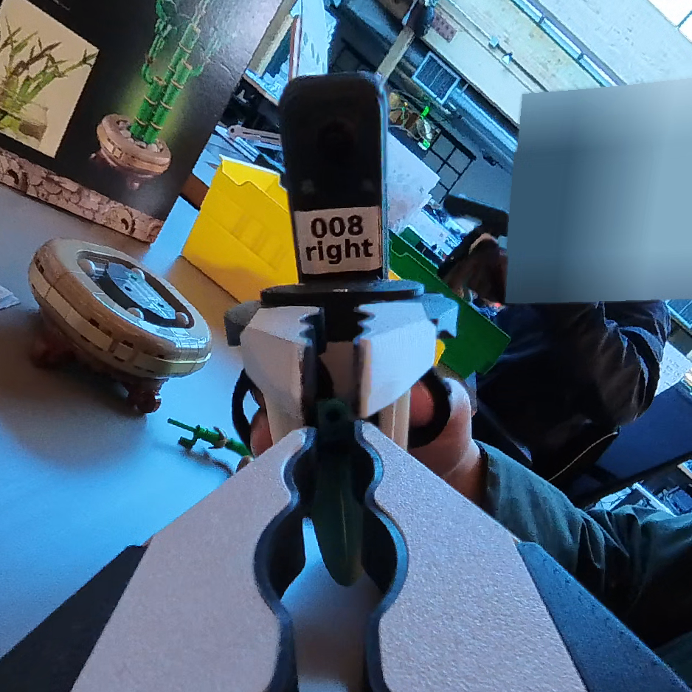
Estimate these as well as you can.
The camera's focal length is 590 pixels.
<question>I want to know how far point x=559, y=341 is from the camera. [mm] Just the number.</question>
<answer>1032</answer>
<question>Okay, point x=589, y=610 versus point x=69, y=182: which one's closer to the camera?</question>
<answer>point x=589, y=610</answer>
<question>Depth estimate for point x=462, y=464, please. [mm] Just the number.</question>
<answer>312</answer>
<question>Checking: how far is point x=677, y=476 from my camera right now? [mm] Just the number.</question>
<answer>4323</answer>
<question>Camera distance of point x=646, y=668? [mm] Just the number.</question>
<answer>67</answer>
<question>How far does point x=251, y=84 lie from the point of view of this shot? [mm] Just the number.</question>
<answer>4458</answer>
